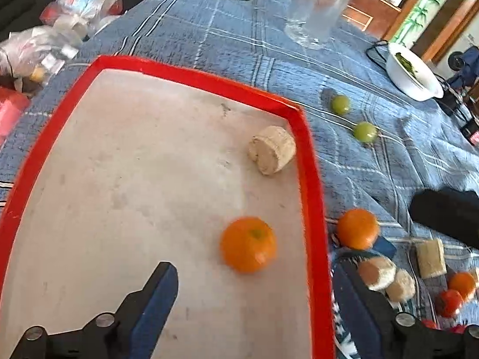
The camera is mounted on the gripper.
Please work out how wide the orange fruit @ (247,244) is.
A. 0.9 inches
B. 0.6 inches
C. 1.4 inches
C
Estimate depth: the blue plaid cloth.
A. 7.2 inches
B. 36.8 inches
C. 12.3 inches
D. 21.3 inches
C
As seen in the photo, which lies farther from the camera: the white bowl or the orange fruit @ (247,244)?
A. the white bowl
B. the orange fruit
A
